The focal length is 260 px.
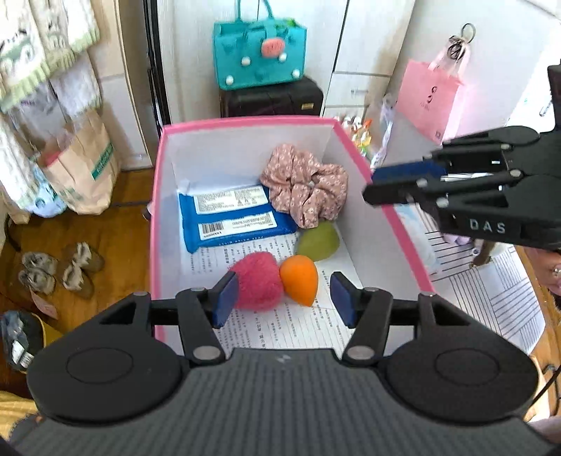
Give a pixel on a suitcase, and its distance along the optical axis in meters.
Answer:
(271, 100), 0.800 meters

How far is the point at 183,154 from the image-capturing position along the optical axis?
28.4cm

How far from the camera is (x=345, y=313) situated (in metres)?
0.11

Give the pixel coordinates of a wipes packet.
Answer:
[231,217]

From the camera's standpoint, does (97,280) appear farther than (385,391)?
Yes

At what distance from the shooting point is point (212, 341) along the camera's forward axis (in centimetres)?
6.7

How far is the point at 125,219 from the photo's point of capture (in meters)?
1.04

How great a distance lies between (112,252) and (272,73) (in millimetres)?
944

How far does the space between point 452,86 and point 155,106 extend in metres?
1.21

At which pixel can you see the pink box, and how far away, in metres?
(245, 122), 0.275 metres

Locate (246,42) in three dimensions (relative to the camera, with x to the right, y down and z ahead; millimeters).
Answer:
(-105, -512, 644)

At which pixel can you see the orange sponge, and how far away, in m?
(298, 278), 0.254 m

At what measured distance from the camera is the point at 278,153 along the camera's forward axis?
0.31 meters

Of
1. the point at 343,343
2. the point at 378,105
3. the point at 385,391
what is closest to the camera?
the point at 385,391

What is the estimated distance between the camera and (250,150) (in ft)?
1.00

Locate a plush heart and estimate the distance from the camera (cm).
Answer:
[259, 278], 24.5 cm

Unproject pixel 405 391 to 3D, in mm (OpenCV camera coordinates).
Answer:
(27, 39, 43)

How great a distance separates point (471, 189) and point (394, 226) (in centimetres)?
11.0

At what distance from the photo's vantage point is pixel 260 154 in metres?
0.31

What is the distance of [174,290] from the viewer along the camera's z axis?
205 millimetres

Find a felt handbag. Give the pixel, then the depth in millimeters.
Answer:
[257, 56], 698 millimeters

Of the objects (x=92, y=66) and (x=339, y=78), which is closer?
(x=92, y=66)

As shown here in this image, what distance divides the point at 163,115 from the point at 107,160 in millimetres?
293
